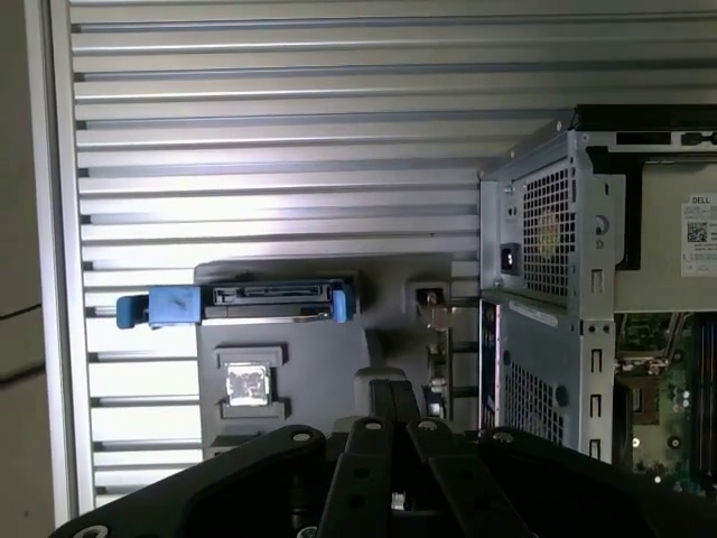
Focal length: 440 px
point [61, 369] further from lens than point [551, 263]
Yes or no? Yes
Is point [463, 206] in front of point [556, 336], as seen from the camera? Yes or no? No
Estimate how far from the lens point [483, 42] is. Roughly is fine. 370 mm
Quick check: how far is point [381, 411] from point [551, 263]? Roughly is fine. 181 mm
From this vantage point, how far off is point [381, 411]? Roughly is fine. 134 mm
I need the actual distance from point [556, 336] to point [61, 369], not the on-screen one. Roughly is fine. 395 mm
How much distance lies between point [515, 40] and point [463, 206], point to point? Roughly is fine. 146 mm
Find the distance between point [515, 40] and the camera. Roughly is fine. 370 mm
